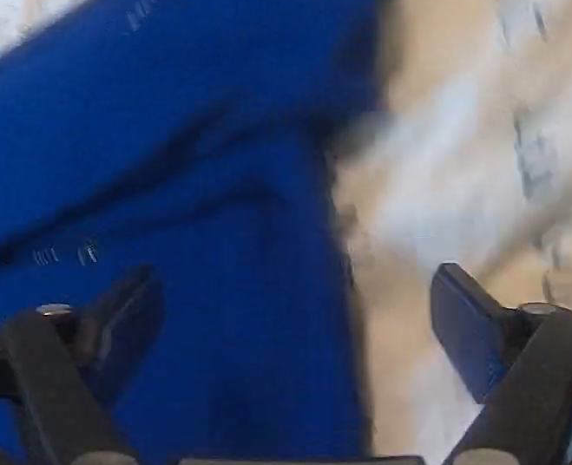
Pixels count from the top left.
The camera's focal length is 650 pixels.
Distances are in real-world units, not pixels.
The Euclidean distance from the spot at pixel (489, 325) to the spot at pixel (311, 107) measures 121mm.
The camera sees the spot at pixel (450, 115) at a depth of 193mm.
The camera's distance to the spot at pixel (387, 374) comes out to 165mm.
Measured from the camera, the spot at pixel (311, 107) is 205mm away.
In this image, the depth of the spot at pixel (6, 366) is roughly 89mm.
The camera's distance to the spot at pixel (511, 42) comes out to 193mm.
Of the spot at pixel (177, 287) and the spot at pixel (489, 325), the more remote from the camera is the spot at pixel (177, 287).
The segment joining the spot at pixel (177, 287) and the spot at pixel (511, 42) has a length of 134mm.
